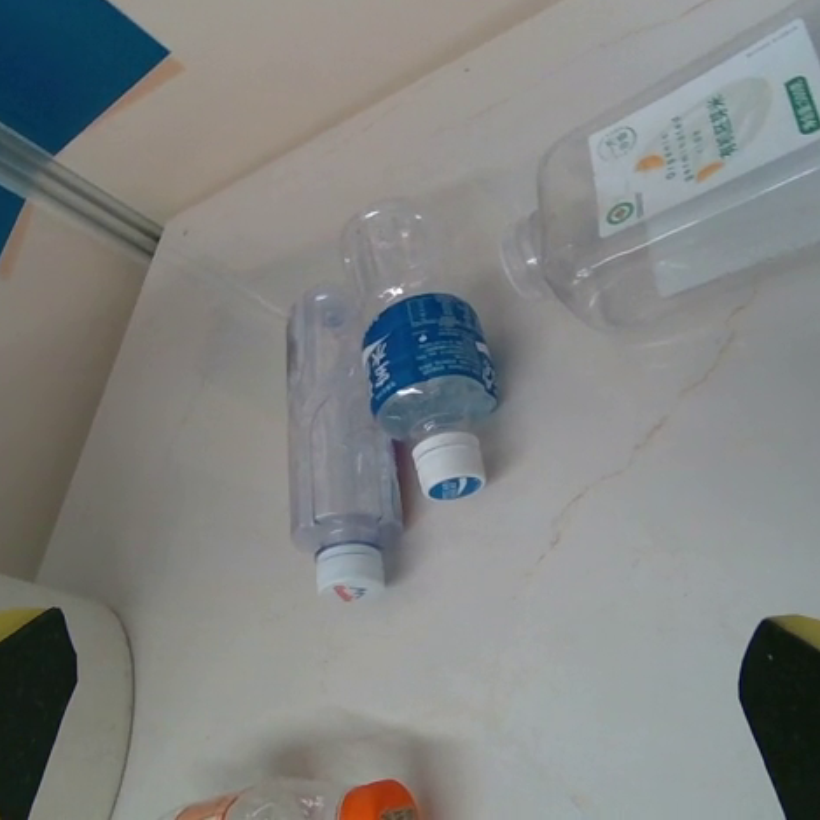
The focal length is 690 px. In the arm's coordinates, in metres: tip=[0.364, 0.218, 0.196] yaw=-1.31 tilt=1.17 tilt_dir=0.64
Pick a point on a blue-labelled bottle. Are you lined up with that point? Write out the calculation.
Blue-labelled bottle: pixel (427, 364)
Spot straight below the gripper: (788, 747)
Error right in the picture ≈ -0.094 m
Error up in the picture ≈ 0.157 m
Picture right, in the arm's axes = (cos(yaw), sin(yaw)) = (cos(-1.31), sin(-1.31)) = (0.258, -0.966)
Picture up, in the arm's axes = (-sin(yaw), cos(yaw)) = (0.966, 0.258)
Move = error right * picture right + error up * picture up = -0.094 * (0.258, -0.966) + 0.157 * (0.966, 0.258) = (0.127, 0.131) m
Target = tip + move = (0.364, 0.218) + (0.127, 0.131) = (0.491, 0.349) m
Distance to move = sqrt(0.127^2 + 0.131^2) = 0.182 m
Lined up (within 0.02 m)? 0.182 >= 0.02, so no
